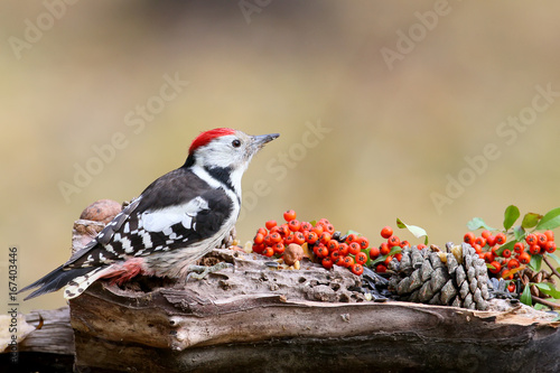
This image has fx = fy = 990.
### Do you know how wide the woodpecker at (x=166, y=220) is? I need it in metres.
Roughly 0.075 m.

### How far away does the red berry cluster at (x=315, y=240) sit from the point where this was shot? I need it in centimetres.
Roughly 72.0 cm.

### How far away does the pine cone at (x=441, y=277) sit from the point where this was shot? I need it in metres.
Roughly 0.653 m.

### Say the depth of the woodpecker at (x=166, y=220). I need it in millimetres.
Roughly 673 mm.

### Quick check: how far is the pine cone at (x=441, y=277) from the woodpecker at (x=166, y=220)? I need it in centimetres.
Roughly 18.9 cm.

